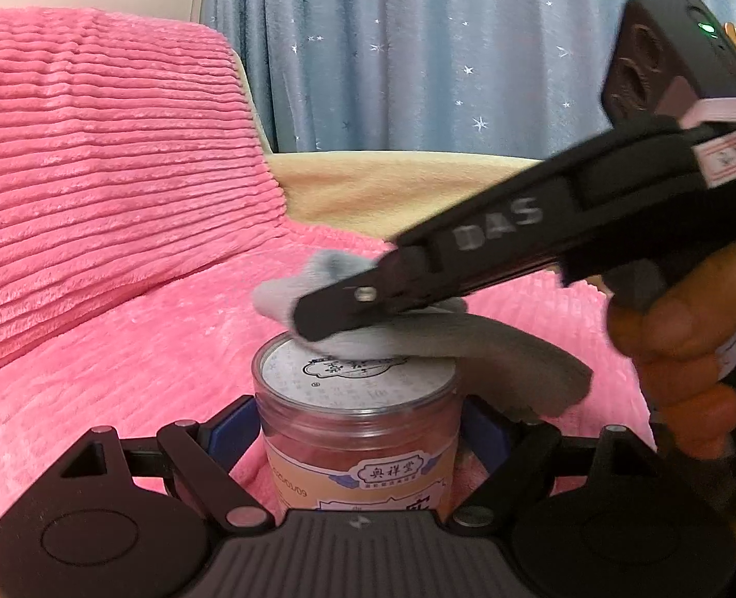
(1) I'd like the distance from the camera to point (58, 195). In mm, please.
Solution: ~333 mm.
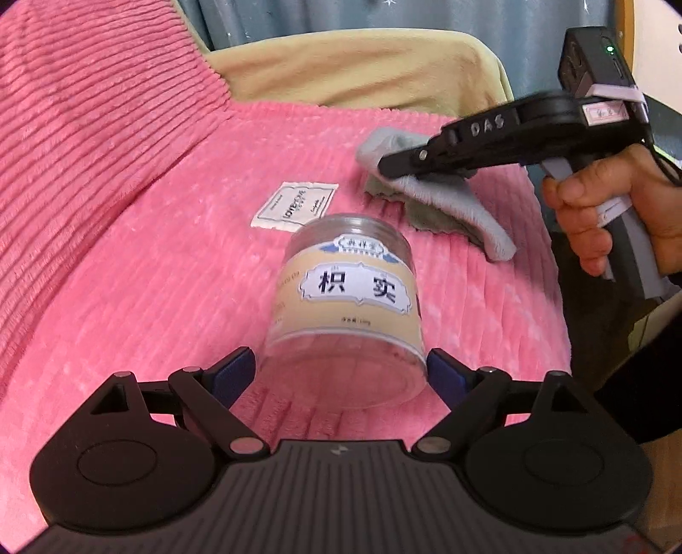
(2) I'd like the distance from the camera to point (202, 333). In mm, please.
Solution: ~265 mm.
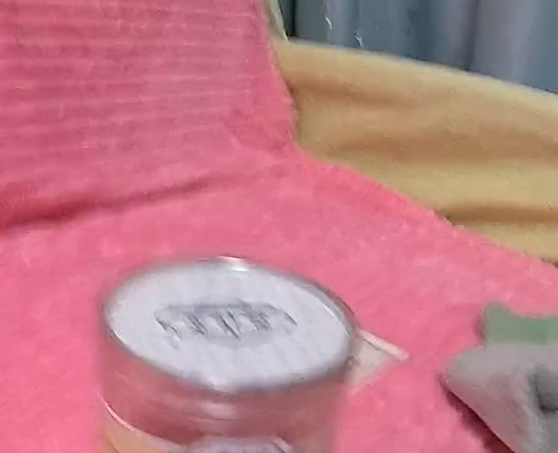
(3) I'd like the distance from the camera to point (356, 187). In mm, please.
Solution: ~758 mm.
